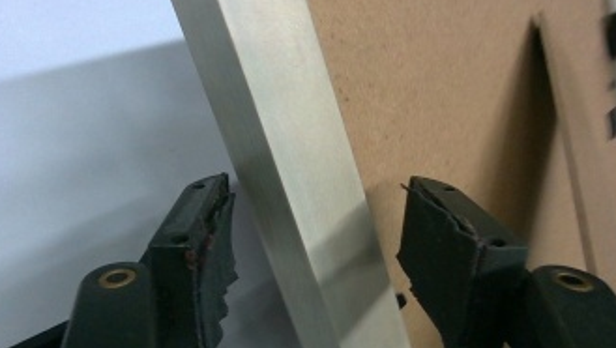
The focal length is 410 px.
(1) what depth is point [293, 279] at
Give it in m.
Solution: 0.091 m
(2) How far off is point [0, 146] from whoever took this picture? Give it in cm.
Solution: 14.2 cm
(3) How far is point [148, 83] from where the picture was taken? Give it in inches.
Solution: 7.1 in
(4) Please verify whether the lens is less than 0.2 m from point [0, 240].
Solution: Yes
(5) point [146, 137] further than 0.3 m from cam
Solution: No
